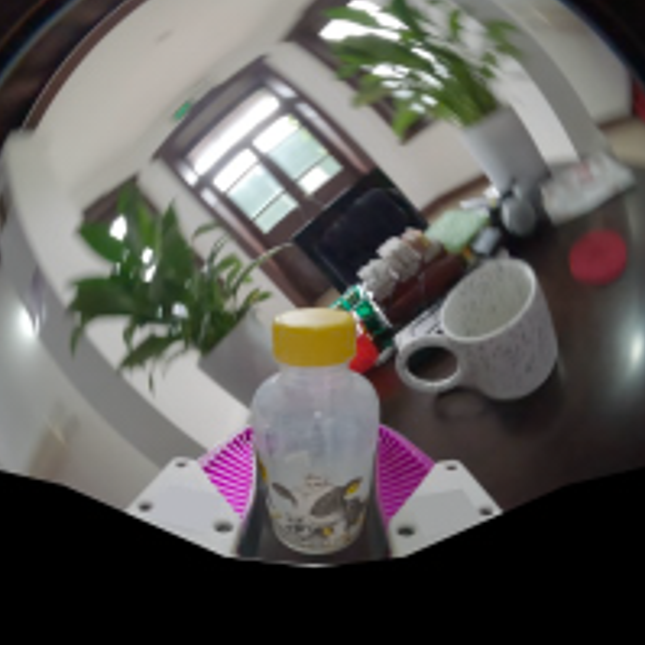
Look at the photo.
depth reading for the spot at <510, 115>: 0.314 m.
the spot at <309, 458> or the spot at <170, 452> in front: The spot at <309, 458>.
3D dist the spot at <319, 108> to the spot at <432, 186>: 1.584 m.
